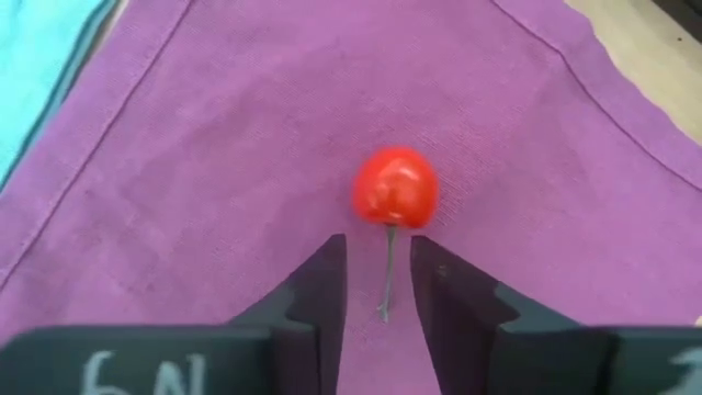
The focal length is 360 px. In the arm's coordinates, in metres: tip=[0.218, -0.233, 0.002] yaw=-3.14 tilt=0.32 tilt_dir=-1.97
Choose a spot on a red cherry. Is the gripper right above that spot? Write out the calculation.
Red cherry: pixel (396, 188)
Going straight down, the gripper lands at: (379, 248)
Offset right in the picture ≈ 0.002 m
Offset up in the picture ≈ 0.021 m
Picture right, in the arm's axes = (cos(yaw), sin(yaw)) = (cos(-3.14), sin(-3.14)) = (-1.000, -0.002)
Picture up, in the arm's axes = (-sin(yaw), cos(yaw)) = (0.002, -1.000)
Move = offset right * picture right + offset up * picture up = 0.002 * (-1.000, -0.002) + 0.021 * (0.002, -1.000) = (-0.002, -0.021) m
New position = tip + move = (0.218, -0.233) + (-0.002, -0.021) = (0.216, -0.254) m
Length of the move = sqrt((-0.002)^2 + (-0.021)^2) = 0.021 m
Lined up (within 0.02 m)? 0.021 >= 0.02, so no
